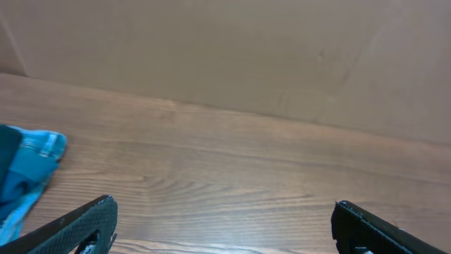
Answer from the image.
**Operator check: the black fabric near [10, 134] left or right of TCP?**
Looks like left.

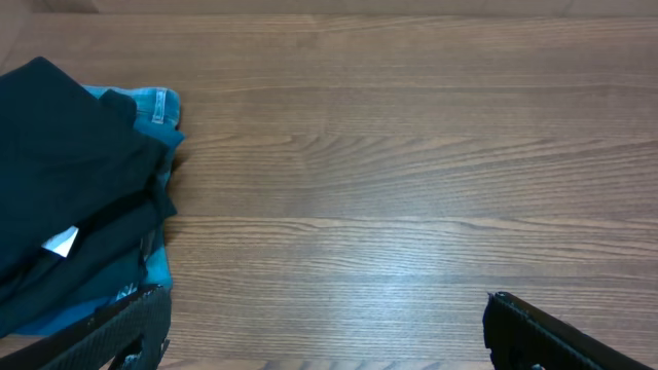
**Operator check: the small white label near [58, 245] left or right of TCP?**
Looks like left.

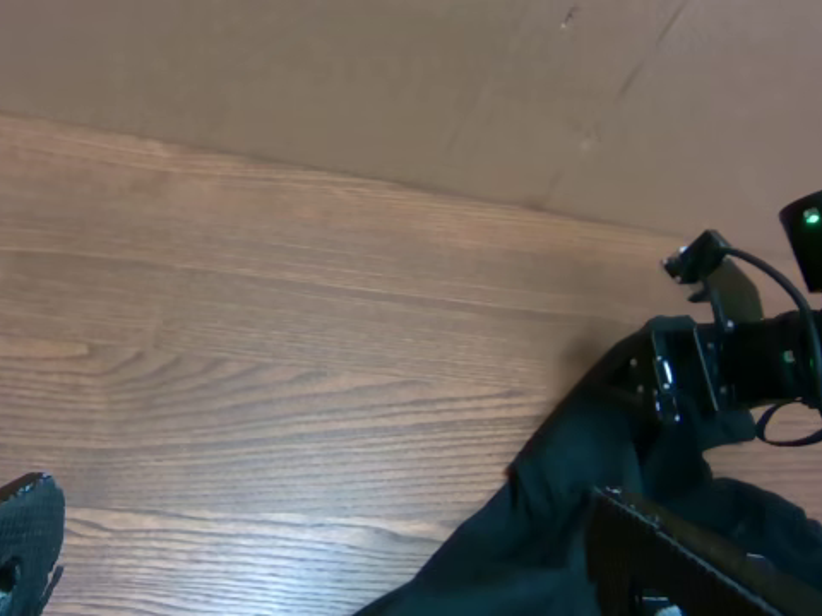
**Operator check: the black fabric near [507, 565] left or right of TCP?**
Looks like right.

